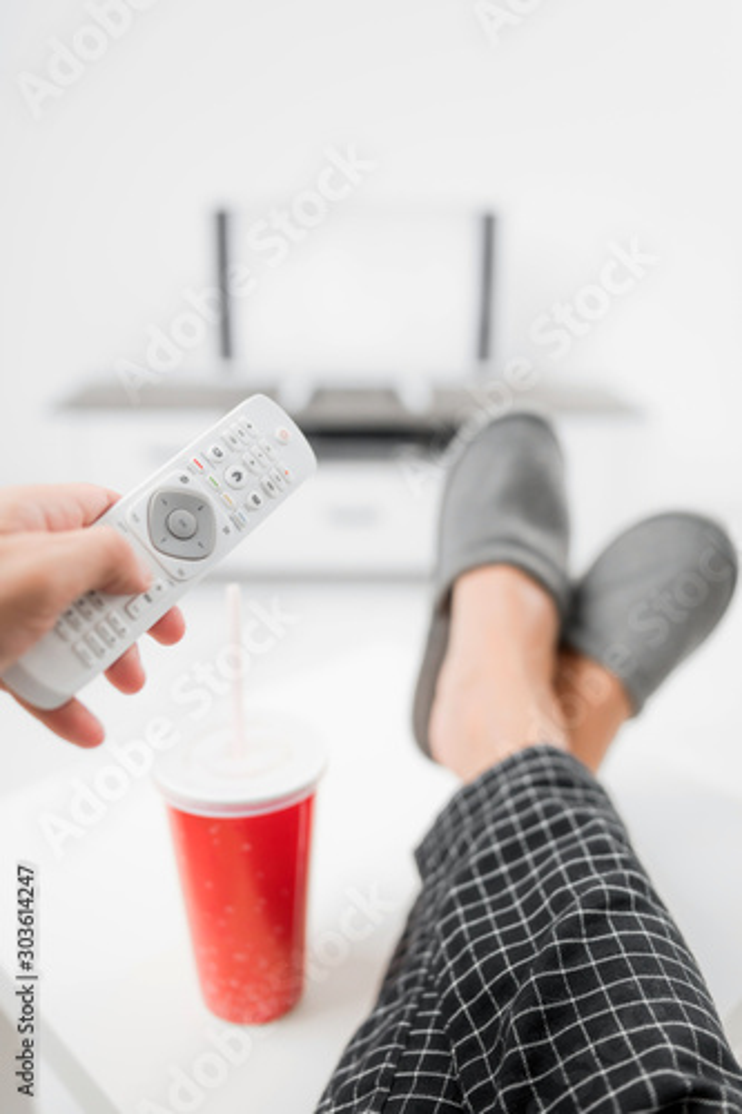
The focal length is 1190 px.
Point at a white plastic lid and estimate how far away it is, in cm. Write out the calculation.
Location: (246, 774)
Edges: (157, 783), (324, 756)
Size in pixels = √((324 - 157)² + (783 - 756)²) = 169 px
Actual size ≈ 8.5 cm
Distance from the camera = focal length · actual size / size in pixels = 1190 · 8.5 / 169 = 59.9 cm
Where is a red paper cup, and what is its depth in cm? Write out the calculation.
Location: (246, 863)
Edges: (248, 725), (250, 1023)
Size in pixels = √((250 - 248)² + (1023 - 725)²) = 298 px
Actual size ≈ 15.3 cm
Distance from the camera = focal length · actual size / size in pixels = 1190 · 15.3 / 298 = 61.1 cm
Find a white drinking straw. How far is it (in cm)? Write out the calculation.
Location: (237, 673)
Edges: (235, 584), (239, 756)
Size in pixels = √((239 - 235)² + (756 - 584)²) = 172 px
Actual size ≈ 8.3 cm
Distance from the camera = focal length · actual size / size in pixels = 1190 · 8.3 / 172 = 57.4 cm
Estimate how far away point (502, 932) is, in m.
0.583
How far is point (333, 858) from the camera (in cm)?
74.4
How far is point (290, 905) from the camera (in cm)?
62.8
